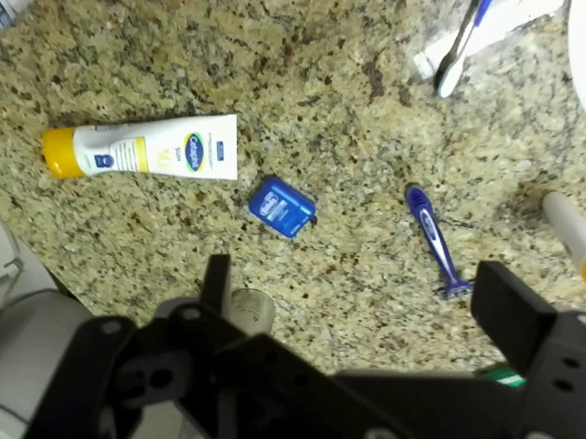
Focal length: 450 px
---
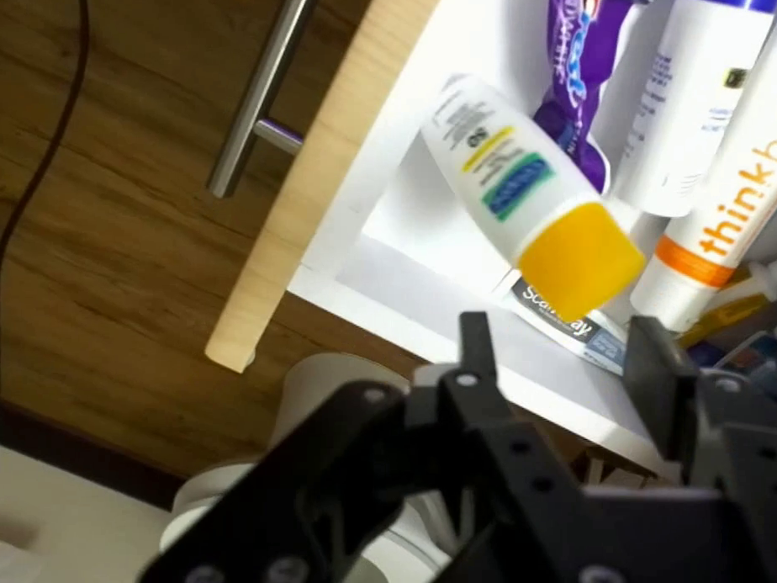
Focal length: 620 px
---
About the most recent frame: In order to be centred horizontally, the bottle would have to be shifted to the left.
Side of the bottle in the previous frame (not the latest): right.
